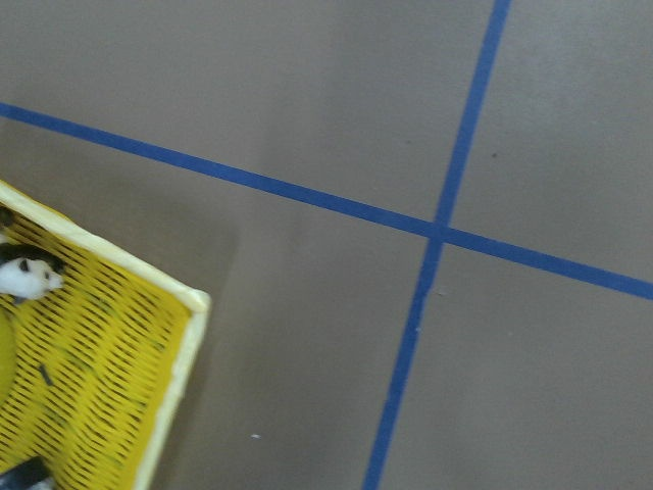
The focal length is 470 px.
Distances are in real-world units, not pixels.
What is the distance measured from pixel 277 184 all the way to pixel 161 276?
10.5cm

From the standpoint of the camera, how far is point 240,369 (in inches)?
12.62

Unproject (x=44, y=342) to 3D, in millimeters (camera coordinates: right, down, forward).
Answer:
(-206, 72, 342)

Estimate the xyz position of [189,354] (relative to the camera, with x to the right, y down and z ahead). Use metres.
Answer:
(-0.073, 0.059, 0.251)

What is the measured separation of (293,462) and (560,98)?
0.292 m

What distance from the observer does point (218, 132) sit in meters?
0.329

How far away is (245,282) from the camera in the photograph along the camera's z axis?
0.323 metres

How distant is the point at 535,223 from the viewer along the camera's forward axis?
29.5 cm

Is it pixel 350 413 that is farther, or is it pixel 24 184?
pixel 24 184

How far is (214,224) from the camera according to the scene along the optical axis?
1.076 feet

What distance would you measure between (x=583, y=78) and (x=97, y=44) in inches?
13.13

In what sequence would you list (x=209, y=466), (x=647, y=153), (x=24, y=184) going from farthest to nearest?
(x=24, y=184) > (x=209, y=466) > (x=647, y=153)

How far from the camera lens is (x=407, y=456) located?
0.306 metres

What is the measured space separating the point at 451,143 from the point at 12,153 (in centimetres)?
32.0

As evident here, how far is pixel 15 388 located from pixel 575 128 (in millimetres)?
428

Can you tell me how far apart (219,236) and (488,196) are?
18.1 cm

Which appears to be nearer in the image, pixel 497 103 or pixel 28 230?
pixel 497 103

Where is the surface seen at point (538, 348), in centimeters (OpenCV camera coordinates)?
(13.2, 6.6, 29.5)

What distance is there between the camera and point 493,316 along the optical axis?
29.9cm

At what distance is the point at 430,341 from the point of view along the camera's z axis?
11.98 inches

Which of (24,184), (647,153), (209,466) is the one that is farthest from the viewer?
(24,184)

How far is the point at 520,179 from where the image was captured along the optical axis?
0.973 ft

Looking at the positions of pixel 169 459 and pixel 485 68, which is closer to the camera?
pixel 485 68
